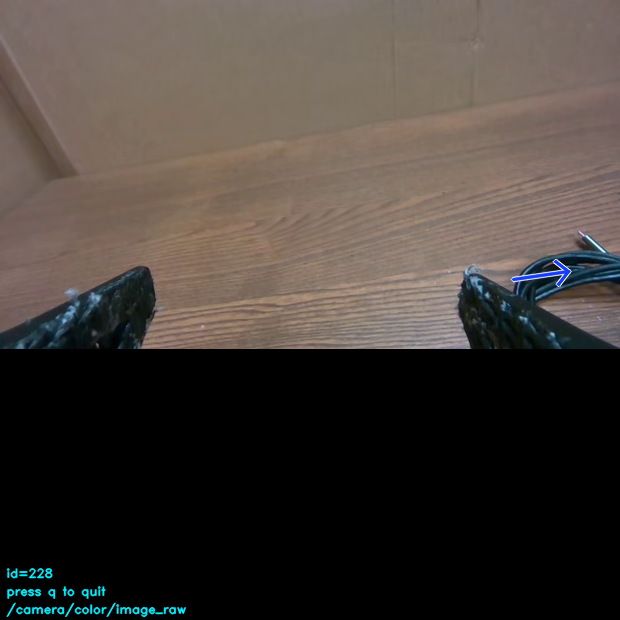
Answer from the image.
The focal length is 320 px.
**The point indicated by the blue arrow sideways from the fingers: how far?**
Right by 207 millimeters

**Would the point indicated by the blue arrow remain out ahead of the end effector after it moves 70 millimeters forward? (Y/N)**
Y

